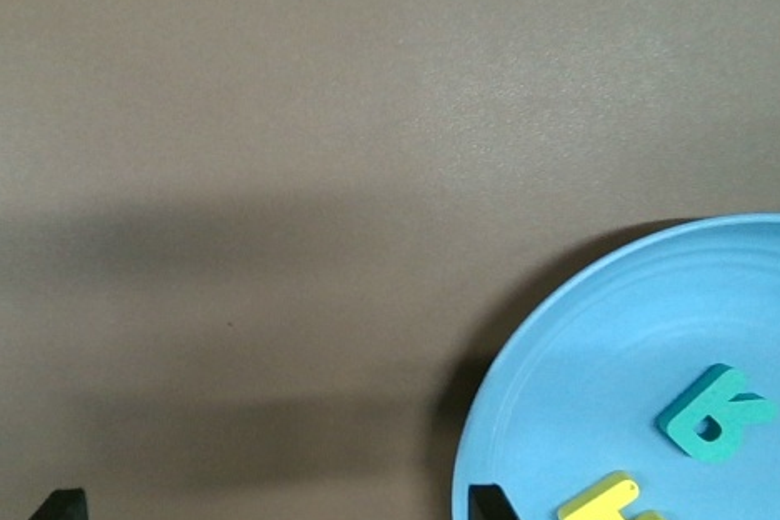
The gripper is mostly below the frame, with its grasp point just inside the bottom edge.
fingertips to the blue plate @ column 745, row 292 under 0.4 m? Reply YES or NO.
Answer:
YES.
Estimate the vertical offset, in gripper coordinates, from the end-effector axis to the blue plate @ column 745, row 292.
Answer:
Up: 0.041 m.
